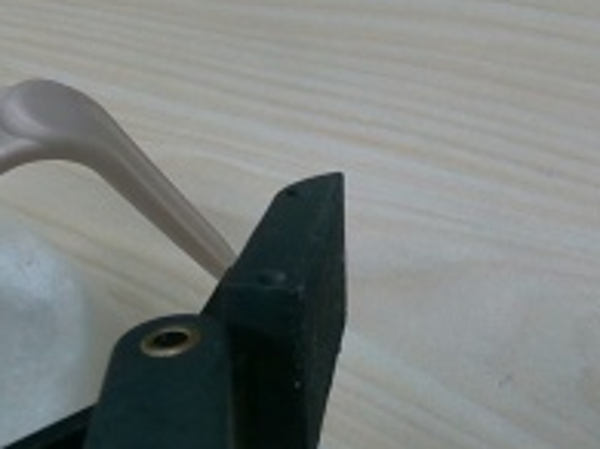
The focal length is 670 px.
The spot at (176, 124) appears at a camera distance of 243 mm.
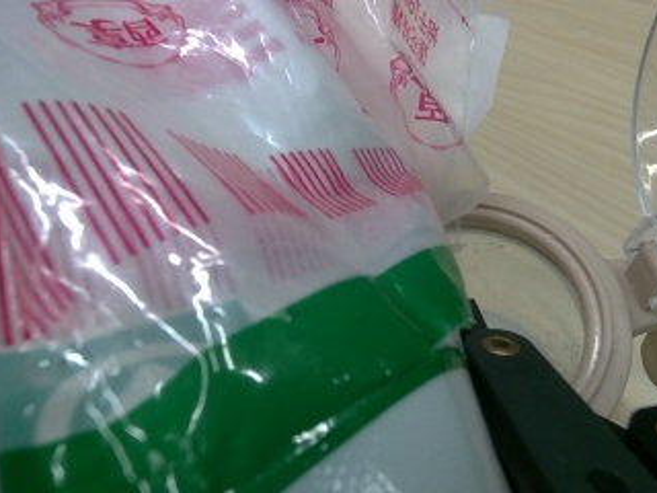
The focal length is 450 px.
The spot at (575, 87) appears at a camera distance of 275 mm.
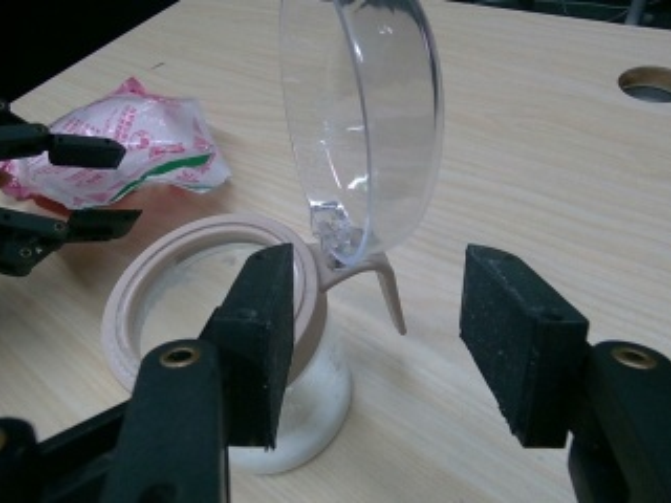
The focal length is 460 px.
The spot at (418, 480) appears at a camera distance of 198 mm.
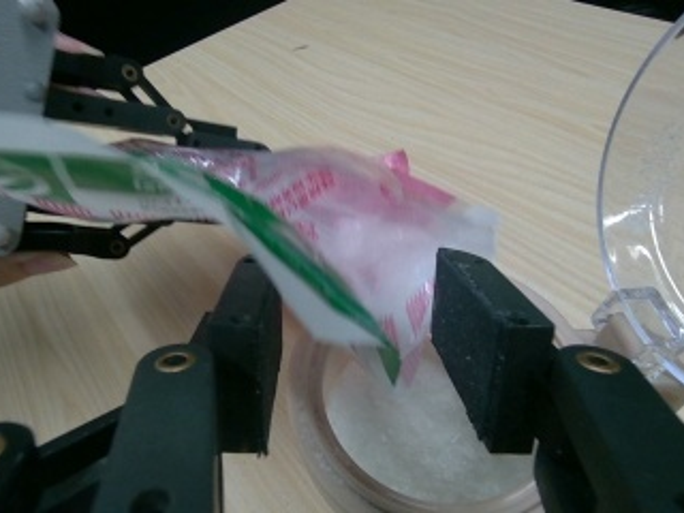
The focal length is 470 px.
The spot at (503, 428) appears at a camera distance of 77 mm.
